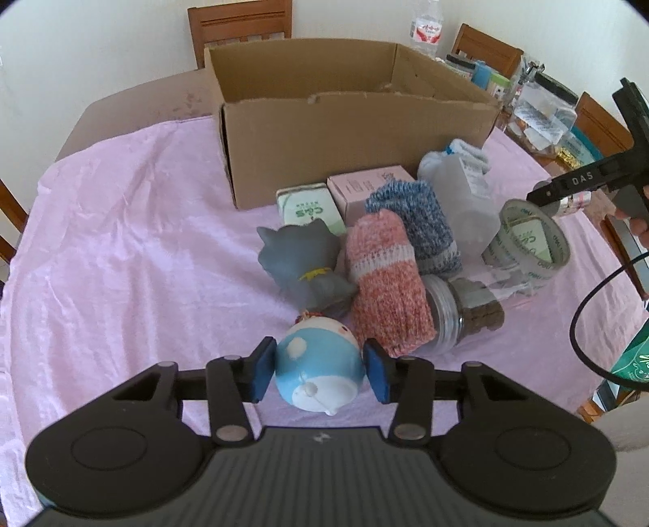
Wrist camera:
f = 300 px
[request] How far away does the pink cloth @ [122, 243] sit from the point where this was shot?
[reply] 22.4 cm from the camera.
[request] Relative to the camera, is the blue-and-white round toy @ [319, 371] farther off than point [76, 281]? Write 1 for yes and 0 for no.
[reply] 0
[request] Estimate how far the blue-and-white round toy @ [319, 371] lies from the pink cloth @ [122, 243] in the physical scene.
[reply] 21.5 cm
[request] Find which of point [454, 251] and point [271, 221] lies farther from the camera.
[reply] The more distant is point [271, 221].
